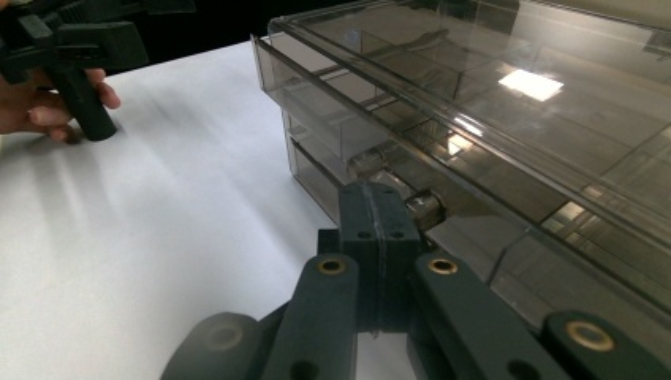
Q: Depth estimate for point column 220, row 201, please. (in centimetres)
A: 23 centimetres.
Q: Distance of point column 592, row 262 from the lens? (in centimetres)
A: 6 centimetres.
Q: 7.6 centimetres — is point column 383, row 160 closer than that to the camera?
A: No.
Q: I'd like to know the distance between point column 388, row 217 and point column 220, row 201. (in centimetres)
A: 17 centimetres.
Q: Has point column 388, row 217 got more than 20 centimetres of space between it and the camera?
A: No.
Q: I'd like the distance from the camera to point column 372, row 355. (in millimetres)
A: 154 millimetres.
